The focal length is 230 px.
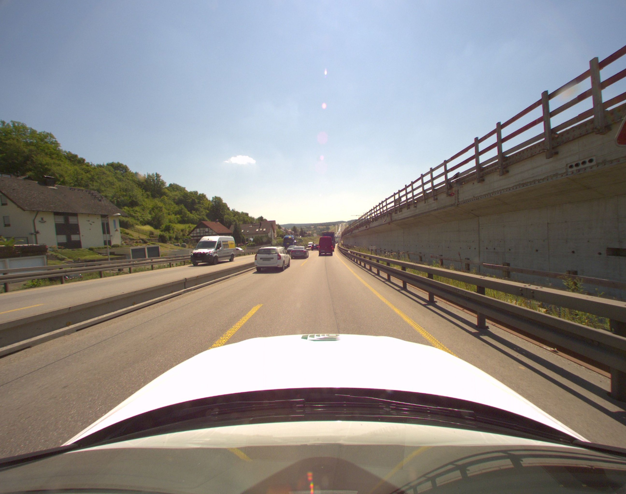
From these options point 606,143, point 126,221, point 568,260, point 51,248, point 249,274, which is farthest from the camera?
point 126,221

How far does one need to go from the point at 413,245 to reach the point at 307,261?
31.4 feet

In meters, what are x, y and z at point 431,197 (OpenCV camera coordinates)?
(6.39, -2.64, 13.14)

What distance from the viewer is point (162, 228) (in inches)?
2750

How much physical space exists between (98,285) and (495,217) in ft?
57.5

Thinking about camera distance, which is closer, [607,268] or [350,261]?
[607,268]

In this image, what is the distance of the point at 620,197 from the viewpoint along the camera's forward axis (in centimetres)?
571

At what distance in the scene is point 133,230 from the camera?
61.1 m

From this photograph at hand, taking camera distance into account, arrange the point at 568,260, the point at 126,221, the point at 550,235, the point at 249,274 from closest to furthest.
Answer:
the point at 568,260 < the point at 550,235 < the point at 249,274 < the point at 126,221

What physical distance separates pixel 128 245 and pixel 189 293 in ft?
153

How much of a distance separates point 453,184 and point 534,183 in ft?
13.4

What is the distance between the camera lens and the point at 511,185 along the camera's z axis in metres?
7.64

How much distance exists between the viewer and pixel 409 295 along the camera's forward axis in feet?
23.7

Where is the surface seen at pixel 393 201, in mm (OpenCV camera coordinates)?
(6328, -3641, 19523)

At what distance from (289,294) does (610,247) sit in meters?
8.71

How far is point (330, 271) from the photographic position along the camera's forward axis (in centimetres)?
1361

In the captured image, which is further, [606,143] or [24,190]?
[24,190]

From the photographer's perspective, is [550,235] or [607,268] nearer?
[607,268]

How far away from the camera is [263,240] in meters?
75.9

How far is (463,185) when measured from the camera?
33.3 ft

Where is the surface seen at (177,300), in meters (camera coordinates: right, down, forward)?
(-4.14, 1.61, 6.91)

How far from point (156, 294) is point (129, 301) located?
904 millimetres

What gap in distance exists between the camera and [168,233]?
69.6m
